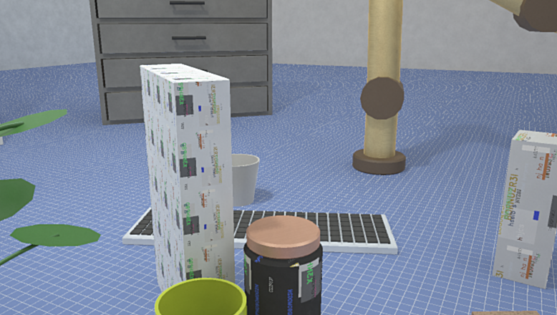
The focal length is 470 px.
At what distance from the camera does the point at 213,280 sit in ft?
1.427

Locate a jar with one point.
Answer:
(283, 276)

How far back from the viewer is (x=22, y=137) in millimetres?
1482

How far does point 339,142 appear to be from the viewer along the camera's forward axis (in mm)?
1420

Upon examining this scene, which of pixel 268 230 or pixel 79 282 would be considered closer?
pixel 268 230

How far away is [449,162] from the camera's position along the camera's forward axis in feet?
3.987

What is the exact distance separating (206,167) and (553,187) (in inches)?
17.54

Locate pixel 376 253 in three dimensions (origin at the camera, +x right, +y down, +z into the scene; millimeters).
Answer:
(151, 148, 729)

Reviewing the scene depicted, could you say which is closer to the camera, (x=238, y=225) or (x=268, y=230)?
(x=268, y=230)

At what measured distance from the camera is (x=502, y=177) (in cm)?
109.7

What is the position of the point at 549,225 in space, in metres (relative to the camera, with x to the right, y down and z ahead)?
(0.348, 0.088, 0.613)

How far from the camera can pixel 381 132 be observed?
110.6 centimetres

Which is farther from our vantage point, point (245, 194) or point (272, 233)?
point (245, 194)

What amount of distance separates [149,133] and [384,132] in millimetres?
677

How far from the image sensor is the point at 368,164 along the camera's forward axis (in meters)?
1.109

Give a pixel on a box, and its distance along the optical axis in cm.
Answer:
(531, 206), 62.0 cm

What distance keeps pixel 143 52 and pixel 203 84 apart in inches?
51.44

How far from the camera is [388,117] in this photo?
1.077 meters

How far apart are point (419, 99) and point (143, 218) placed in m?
1.689
